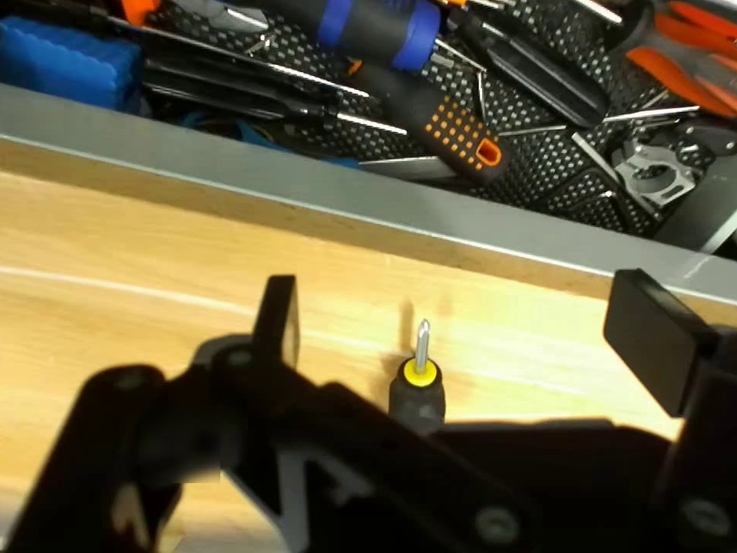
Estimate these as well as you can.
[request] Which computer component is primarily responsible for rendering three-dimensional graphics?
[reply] The graphics processing unit (GPU).
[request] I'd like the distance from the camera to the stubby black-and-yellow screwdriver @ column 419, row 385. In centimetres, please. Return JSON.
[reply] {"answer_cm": 24.9}
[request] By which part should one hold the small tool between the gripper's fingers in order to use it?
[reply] By its thick black handle.
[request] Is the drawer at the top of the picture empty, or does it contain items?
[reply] The drawer contains many items.
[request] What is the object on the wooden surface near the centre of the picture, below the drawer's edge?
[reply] It is a short screwdriver with a black and yellow handle.
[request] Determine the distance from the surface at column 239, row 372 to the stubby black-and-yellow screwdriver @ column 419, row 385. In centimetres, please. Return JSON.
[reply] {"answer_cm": 15.6}
